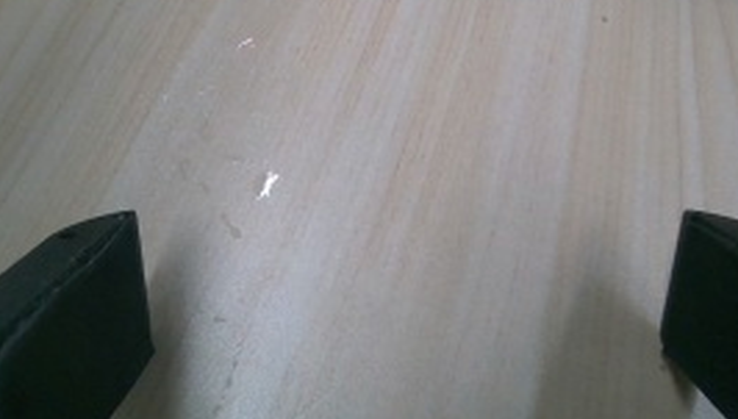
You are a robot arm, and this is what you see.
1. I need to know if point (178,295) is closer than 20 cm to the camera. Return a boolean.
true
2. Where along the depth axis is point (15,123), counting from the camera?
about 11.6 cm
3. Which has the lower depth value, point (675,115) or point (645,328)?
point (645,328)
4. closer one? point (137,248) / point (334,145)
point (137,248)
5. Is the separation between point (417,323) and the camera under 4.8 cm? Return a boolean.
false
